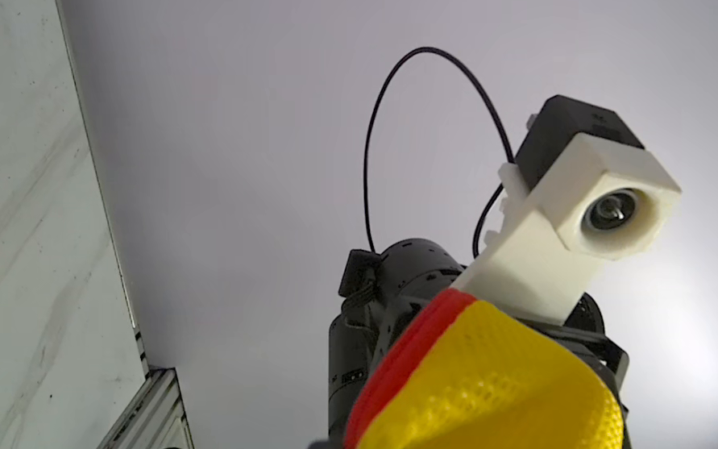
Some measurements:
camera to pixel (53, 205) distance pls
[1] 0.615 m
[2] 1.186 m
1
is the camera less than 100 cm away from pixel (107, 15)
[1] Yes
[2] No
1
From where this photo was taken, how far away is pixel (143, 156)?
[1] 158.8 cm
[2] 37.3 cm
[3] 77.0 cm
3
